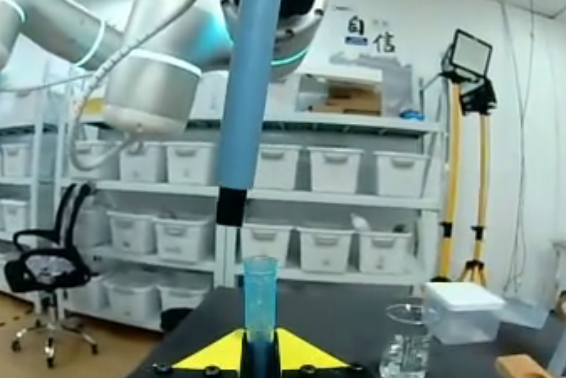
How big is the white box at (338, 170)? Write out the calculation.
True size ~ 24.8 cm
Edge pixels: (312, 169), (359, 171)
Size in pixels = sqrt((359 - 312)**2 + (171 - 169)**2) = 47 px
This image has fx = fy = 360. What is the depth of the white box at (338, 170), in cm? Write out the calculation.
Depth = focal length * true size / size in pixels = 360 * 24.8 / 47 = 190.0 cm
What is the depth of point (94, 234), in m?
2.06
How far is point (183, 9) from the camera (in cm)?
28.2
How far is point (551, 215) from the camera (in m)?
2.06
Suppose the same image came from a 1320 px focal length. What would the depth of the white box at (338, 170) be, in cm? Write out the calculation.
Depth = focal length * true size / size in pixels = 1320 * 24.8 / 47 = 696.5 cm
